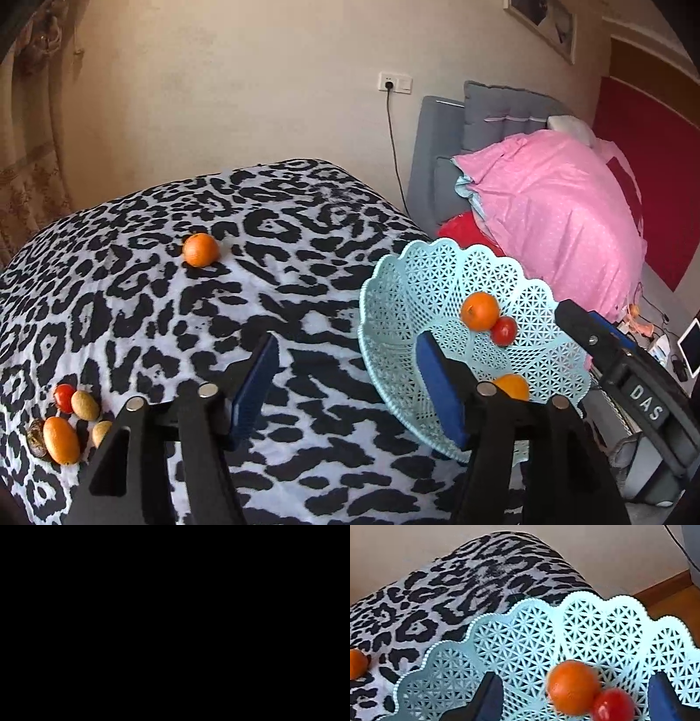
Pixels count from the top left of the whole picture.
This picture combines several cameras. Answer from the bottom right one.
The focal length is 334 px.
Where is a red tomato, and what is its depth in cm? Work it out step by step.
Position in the image: (613, 710)
Edges: (593, 704), (635, 719)
Size in pixels = sqrt((635 - 593)^2 + (719 - 704)^2) = 45 px
Actual size ≈ 2.8 cm
Depth = focal length * actual size / size in pixels = 334 * 2.8 / 45 = 20.8 cm
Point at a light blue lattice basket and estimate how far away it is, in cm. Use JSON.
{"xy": [631, 621], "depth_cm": 22.7}
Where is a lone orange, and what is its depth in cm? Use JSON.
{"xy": [353, 664], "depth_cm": 32.9}
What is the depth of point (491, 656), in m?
0.259
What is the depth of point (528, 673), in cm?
25.8
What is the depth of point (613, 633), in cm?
23.8
